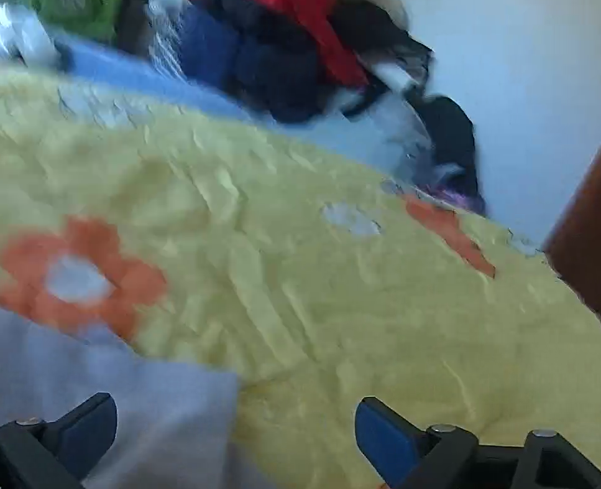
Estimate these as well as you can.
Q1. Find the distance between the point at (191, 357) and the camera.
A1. Close to 0.215 meters.

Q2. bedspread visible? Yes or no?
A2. yes

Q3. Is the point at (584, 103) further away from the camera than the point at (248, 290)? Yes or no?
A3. yes

